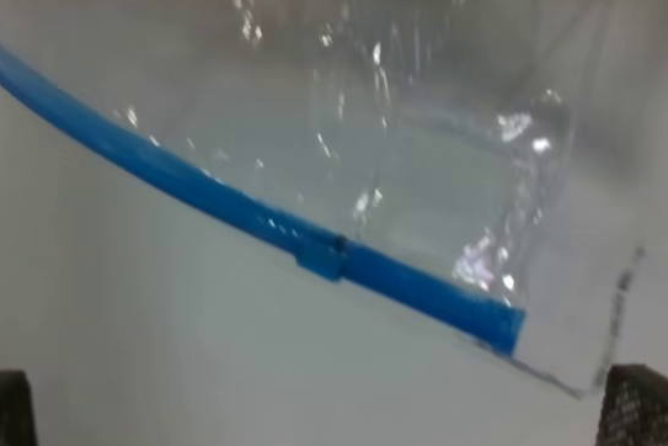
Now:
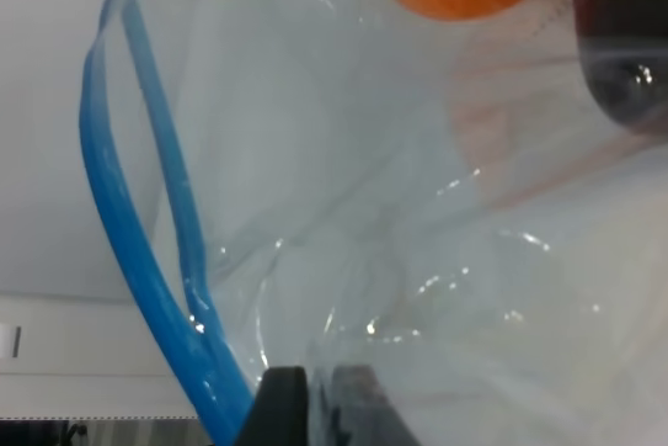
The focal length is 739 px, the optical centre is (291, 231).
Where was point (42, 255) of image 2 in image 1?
out of view
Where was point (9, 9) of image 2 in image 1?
out of view
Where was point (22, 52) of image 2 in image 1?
out of view
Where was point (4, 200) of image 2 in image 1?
out of view
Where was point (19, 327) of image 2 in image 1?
out of view
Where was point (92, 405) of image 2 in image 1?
out of view
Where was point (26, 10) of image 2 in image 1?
out of view
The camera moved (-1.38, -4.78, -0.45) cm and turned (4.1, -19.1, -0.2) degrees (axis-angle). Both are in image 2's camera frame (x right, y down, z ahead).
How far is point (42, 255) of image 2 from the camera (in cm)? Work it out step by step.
Match in image 1: out of view, so can't triangulate
Estimated depth ≈ 101.5 cm
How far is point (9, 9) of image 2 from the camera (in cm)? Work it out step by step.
Match in image 1: out of view, so can't triangulate
Estimated depth ≈ 83.1 cm
